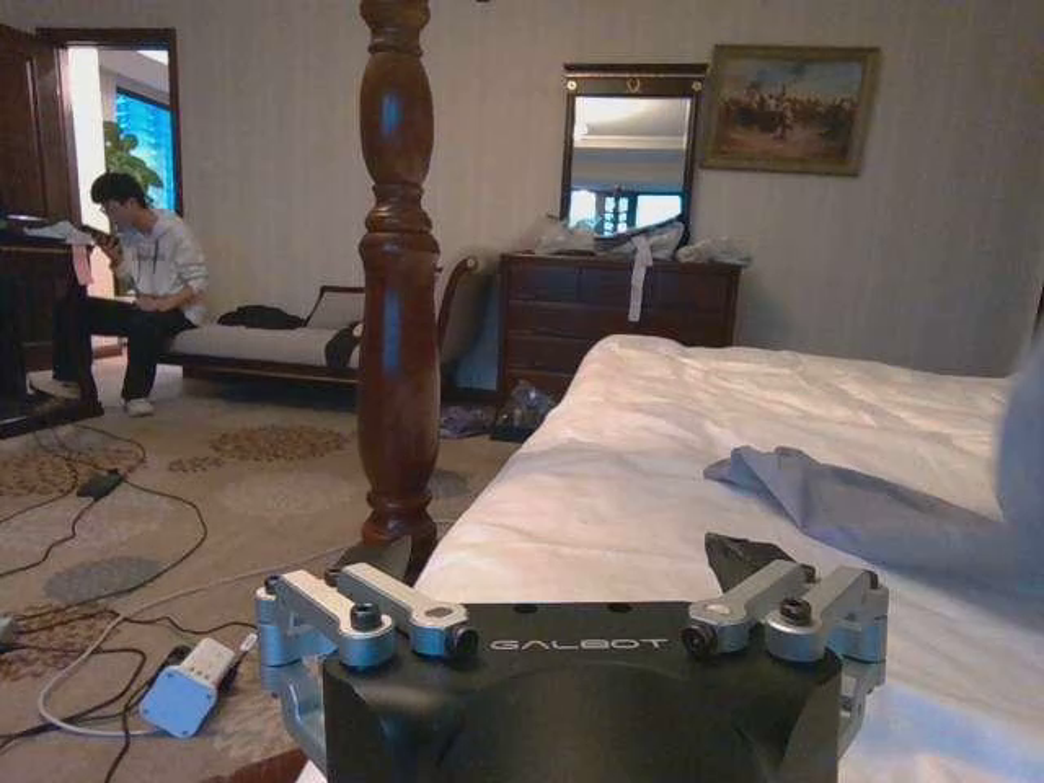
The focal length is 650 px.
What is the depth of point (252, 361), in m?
3.279
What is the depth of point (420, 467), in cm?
75.8
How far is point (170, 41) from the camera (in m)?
3.806
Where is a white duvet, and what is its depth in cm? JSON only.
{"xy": [599, 513], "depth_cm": 46.9}
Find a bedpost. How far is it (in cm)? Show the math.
Position in the image: (400, 248)
Edge pixels: (366, 287), (433, 287)
Size in pixels = 433 - 366 = 67 px
Real size ≈ 7.4 cm
Depth = focal length * real size / size in pixels = 650 * 7.4 / 67 = 71.8 cm
